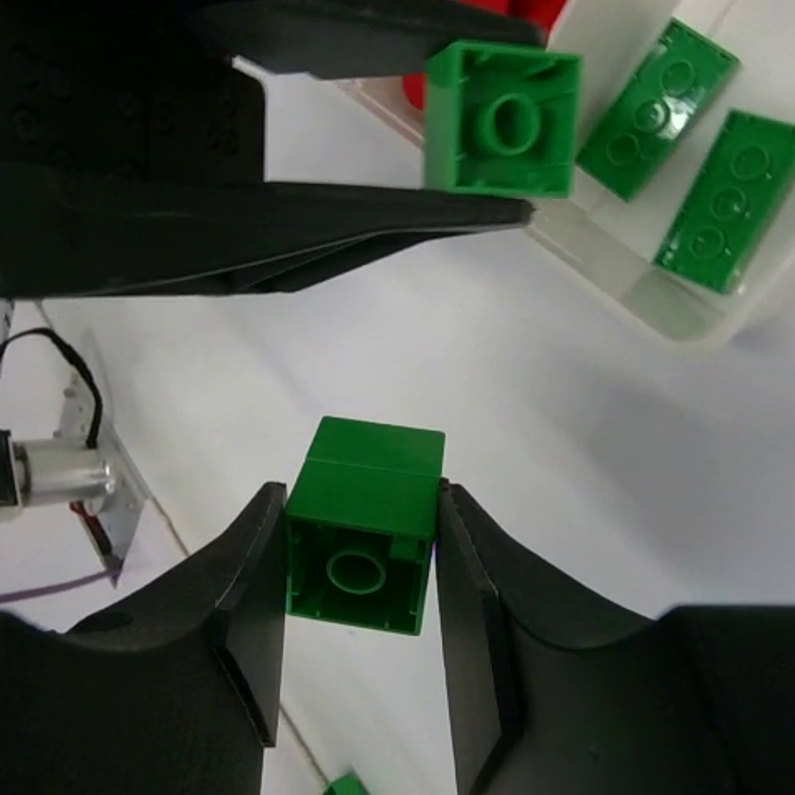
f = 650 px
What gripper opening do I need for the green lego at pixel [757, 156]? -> Around 0.032 m across.
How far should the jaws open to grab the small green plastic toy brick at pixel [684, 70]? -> Just about 0.032 m.
